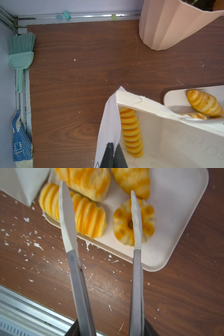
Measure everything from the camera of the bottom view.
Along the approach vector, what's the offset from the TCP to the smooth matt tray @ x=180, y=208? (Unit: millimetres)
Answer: 220 millimetres
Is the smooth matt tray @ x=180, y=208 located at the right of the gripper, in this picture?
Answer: yes
